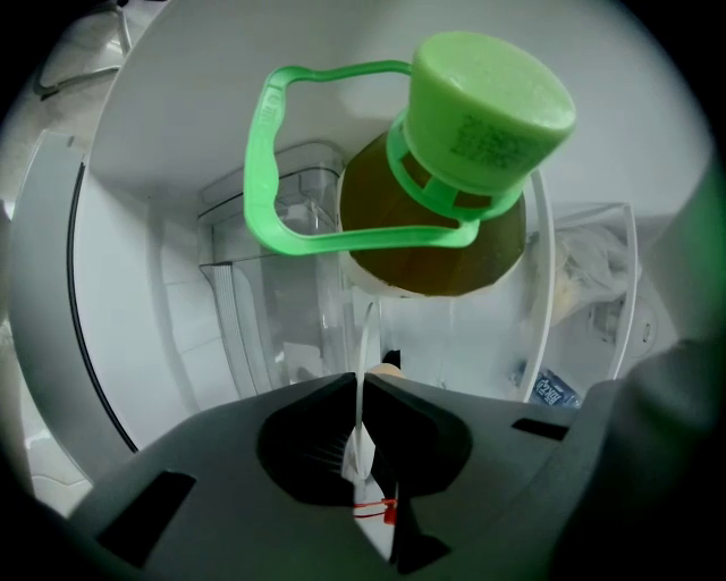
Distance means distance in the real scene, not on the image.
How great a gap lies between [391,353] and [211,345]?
330 millimetres

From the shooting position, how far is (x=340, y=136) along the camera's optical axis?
8.9 cm

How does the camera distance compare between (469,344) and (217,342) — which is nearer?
(217,342)

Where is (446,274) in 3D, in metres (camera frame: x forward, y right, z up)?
(0.065, 0.035, 0.007)

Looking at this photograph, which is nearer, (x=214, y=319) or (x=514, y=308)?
(x=214, y=319)

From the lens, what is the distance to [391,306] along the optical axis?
408 millimetres

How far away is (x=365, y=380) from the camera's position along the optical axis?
0.096 metres

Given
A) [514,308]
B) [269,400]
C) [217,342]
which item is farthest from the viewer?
[514,308]

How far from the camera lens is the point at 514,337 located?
344mm

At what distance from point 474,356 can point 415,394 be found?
0.427 metres

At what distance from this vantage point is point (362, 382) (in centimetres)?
9.8

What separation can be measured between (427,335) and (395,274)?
0.380 metres

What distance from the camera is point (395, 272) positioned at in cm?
7.2

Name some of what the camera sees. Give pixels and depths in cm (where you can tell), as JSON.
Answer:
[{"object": "green bottle", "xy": [488, 108]}, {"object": "egg", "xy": [391, 367]}, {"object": "plate", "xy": [361, 378], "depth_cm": 9.9}]

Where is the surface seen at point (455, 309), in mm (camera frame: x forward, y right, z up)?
(376, 227, -45)

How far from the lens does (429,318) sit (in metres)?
0.394

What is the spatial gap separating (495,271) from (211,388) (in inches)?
10.14

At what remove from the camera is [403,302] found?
40.3 centimetres
